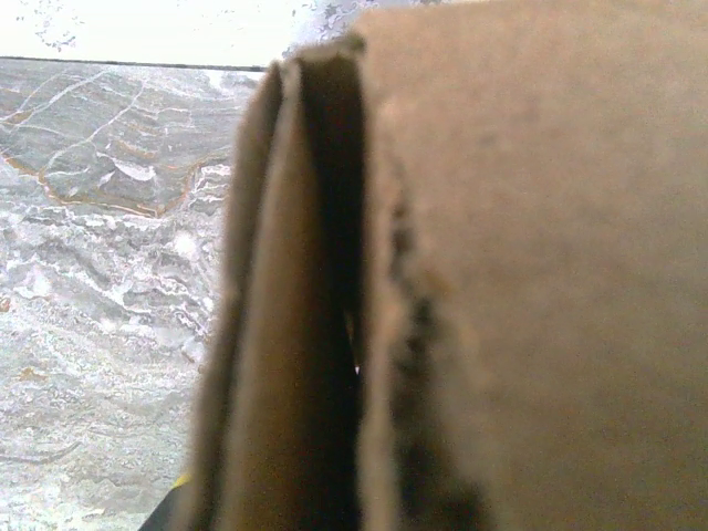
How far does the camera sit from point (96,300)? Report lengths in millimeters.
278 millimeters

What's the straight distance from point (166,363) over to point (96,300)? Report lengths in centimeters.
6.1 centimeters

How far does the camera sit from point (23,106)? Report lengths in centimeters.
31.3 centimeters

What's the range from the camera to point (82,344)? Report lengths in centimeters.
26.6 centimeters

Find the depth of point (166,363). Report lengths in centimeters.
27.6 centimeters

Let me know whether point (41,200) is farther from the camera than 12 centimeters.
Yes

